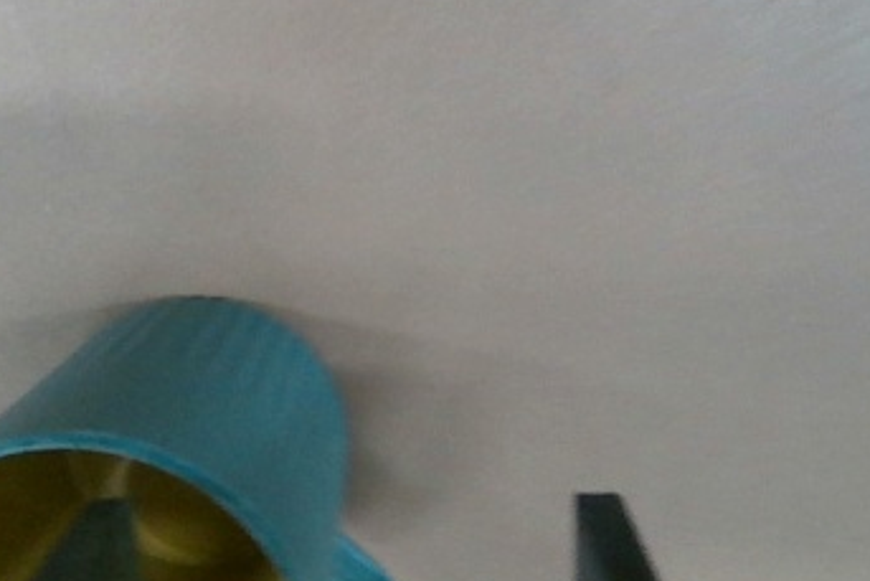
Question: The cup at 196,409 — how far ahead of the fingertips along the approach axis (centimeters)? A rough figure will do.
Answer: 3

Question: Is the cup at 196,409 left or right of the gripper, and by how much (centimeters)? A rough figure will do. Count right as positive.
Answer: -3

